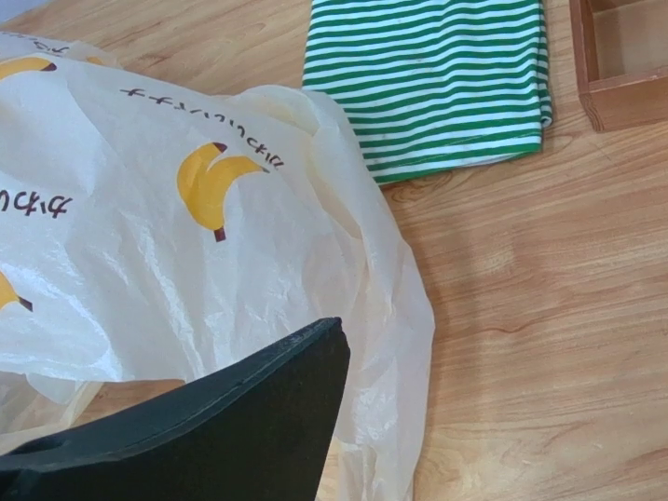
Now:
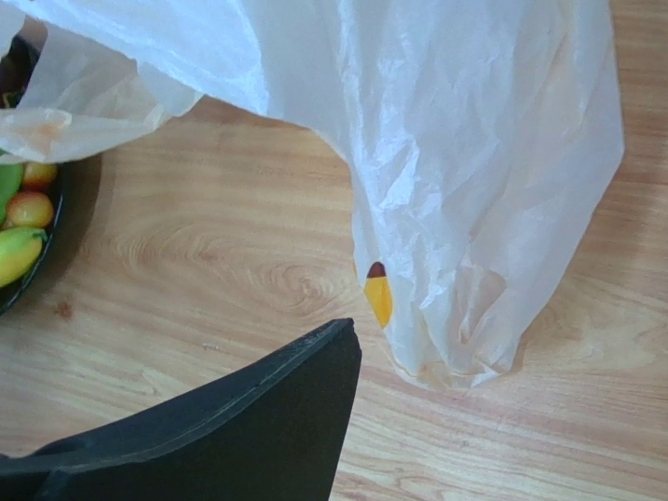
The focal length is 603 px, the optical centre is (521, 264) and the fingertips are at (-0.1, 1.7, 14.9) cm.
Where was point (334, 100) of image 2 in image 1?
[177, 354]
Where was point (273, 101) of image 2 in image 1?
[125, 369]
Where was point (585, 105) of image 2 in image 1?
[390, 295]
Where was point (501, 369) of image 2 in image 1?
out of view
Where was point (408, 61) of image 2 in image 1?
[226, 311]
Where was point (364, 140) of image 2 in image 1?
[206, 373]
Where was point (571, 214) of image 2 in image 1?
[407, 378]
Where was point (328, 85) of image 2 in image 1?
[170, 345]
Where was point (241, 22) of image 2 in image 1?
[93, 325]
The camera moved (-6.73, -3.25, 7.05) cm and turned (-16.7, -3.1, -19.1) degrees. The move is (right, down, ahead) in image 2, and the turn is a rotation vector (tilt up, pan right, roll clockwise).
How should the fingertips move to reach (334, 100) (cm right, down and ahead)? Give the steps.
Same point in image 1: (177, 354)
Lens distortion: small
Without the rotation = (177, 354) rotated by (16.7, 3.1, 19.1) degrees = (229, 68)
Shift in x = 229 - 334 = -105 px
Pixels from centre = 229 - 521 = -292 px
Depth = (focal length * move right - pixels from centre * move ahead) / shift = (603 * (-6.73) - (-292) * 7.05) / (-105) = (-4058.19 - (-2058.6)) / (-105) = -1999.59 / (-105) = 19.0 cm
Right of the camera = (x - centre x) * depth / focal length = (334 - 521) * 19.0 / 603 = -5.9 cm
Down from the camera = (y - centre y) * depth / focal length = (100 - 264) * 19.0 / 603 = -5.2 cm
From the fingertips = (right, down, depth) - fingertips = (-5.9, -5.2, 19.0) - (-0.1, 1.7, 14.9) = (-5.8, -6.9, 4.1) cm
Is that point where the fingertips would close? no
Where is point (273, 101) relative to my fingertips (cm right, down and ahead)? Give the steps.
Same point in image 1: (125, 369)
Lens distortion: small
Without the rotation = (125, 369) rotated by (16.7, 3.1, 19.1) degrees = (178, 66)
Shift in x = 178 - 273 = -95 px
Pixels from centre = 178 - 521 = -343 px
Depth = (focal length * move right - pixels from centre * move ahead) / shift = (603 * (-6.73) - (-343) * 7.05) / (-95) = (-4058.19 - (-2418.15)) / (-95) = -1640.04 / (-95) = 17.3 cm
Right of the camera = (x - centre x) * depth / focal length = (273 - 521) * 17.3 / 603 = -7.1 cm
Down from the camera = (y - centre y) * depth / focal length = (101 - 264) * 17.3 / 603 = -4.7 cm
From the fingertips = (right, down, depth) - fingertips = (-7.1, -4.7, 17.3) - (-0.1, 1.7, 14.9) = (-7.0, -6.4, 2.4) cm
Is that point where the fingertips would close? no
